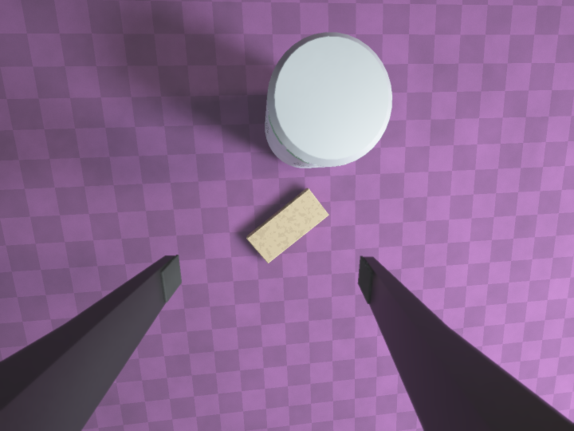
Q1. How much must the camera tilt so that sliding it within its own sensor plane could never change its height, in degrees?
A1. 11

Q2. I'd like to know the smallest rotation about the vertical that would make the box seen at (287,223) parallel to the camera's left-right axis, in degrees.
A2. 38

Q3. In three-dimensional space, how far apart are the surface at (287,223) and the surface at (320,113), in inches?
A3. 5

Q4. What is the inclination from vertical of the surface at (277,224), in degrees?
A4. 90

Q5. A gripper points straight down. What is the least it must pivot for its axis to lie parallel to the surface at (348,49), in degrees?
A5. 90

